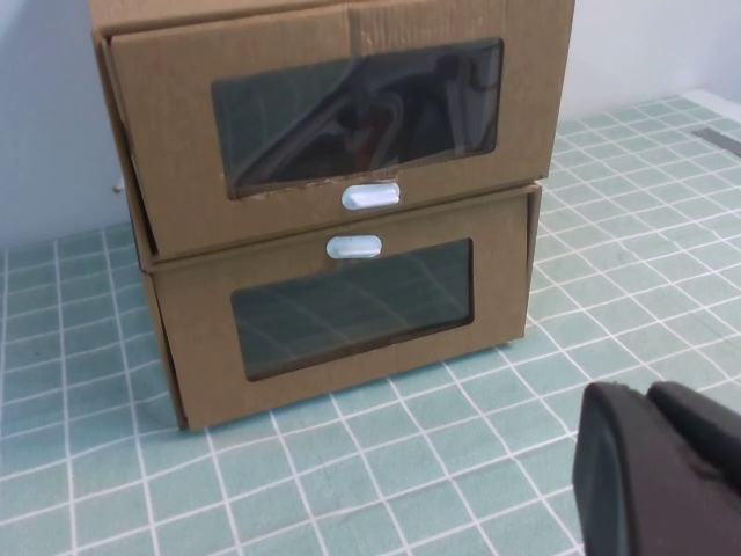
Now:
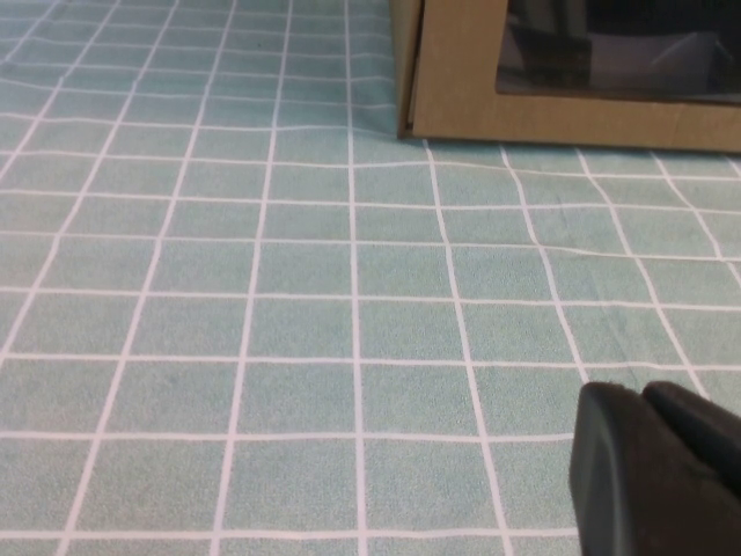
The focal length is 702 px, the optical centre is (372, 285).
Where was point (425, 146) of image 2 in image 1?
[206, 433]
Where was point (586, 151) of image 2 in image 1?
[336, 393]
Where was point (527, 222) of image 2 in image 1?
[300, 492]
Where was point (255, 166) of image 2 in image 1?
[59, 510]
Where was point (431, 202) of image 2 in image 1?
[219, 497]
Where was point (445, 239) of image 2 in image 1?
[236, 539]
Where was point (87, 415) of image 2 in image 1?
out of view
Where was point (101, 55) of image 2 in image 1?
out of view
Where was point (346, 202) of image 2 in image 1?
[147, 524]
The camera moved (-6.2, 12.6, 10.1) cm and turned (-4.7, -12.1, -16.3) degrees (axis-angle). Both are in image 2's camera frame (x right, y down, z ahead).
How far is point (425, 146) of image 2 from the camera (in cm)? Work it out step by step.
Match in image 1: (206, 433)
Lens distortion: small
Without the rotation = (206, 433) rotated by (4.7, 12.1, 16.3) degrees = (331, 341)
Parallax in y = 341 - 146 = 195 px
Pixels from centre = 341 - 285 = 56 px
Depth = (focal length * move down - pixels from centre * move ahead) / parallax = (702 * 12.6 - 56 * 10.1) / 195 = (8845.2 - 565.6) / 195 = 8279.6 / 195 = 42.5 cm
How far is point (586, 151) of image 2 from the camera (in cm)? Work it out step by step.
Match in image 1: (336, 393)
Lens distortion: small
Without the rotation = (336, 393) rotated by (4.7, 12.1, 16.3) degrees = (462, 342)
Parallax in y = 342 - 151 = 191 px
Pixels from centre = 342 - 285 = 57 px
Depth = (focal length * move down - pixels from centre * move ahead) / parallax = (702 * 12.6 - 57 * 10.1) / 191 = (8845.2 - 575.7) / 191 = 8269.5 / 191 = 43.3 cm
